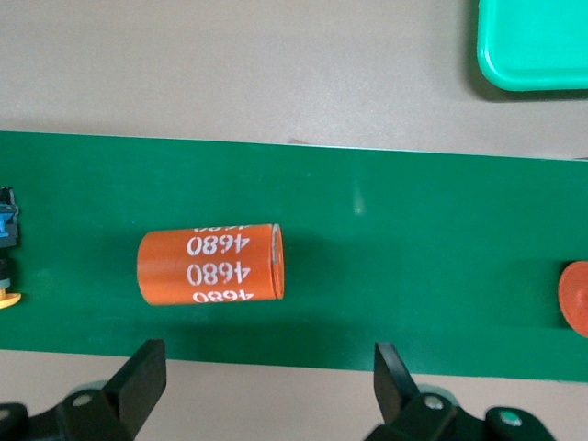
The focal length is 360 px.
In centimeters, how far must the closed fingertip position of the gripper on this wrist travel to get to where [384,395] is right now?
5.5

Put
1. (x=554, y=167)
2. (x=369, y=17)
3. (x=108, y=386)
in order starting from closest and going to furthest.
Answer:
1. (x=108, y=386)
2. (x=554, y=167)
3. (x=369, y=17)

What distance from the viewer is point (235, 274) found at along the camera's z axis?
0.606 feet

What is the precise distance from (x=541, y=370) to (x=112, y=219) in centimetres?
30.5

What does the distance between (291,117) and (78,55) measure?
0.18 meters

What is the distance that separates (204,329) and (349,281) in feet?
0.34

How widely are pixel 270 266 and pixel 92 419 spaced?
4.00 inches

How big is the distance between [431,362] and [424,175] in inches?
4.98

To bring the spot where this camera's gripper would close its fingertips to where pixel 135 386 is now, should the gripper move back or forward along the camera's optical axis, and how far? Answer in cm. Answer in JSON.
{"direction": "back", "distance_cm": 4.2}

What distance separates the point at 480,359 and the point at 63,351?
0.28 meters

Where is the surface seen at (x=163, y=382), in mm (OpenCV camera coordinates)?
(-56, 68, 148)

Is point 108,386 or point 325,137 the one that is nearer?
point 108,386

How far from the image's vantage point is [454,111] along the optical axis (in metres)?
0.29

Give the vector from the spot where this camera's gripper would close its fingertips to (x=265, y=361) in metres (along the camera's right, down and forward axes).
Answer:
(-0.010, 0.035, 0.078)

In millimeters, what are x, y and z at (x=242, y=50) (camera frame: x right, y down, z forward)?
(-44, -140, 289)

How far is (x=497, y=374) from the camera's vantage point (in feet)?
0.79

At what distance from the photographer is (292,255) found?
23.3cm

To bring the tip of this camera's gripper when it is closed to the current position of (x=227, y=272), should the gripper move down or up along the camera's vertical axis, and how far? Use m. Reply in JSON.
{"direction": "up", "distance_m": 0.034}

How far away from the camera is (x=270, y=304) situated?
0.24 m

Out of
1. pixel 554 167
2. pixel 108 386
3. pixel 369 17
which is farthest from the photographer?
pixel 369 17

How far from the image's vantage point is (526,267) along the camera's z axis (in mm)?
232

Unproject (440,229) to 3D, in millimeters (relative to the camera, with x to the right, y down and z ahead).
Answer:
(94, 5, 230)

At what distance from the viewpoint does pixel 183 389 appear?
0.32 meters

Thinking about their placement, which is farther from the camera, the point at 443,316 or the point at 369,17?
the point at 369,17

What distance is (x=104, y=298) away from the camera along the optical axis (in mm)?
238

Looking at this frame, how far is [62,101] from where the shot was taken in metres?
0.30

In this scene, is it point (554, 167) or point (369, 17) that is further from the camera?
point (369, 17)
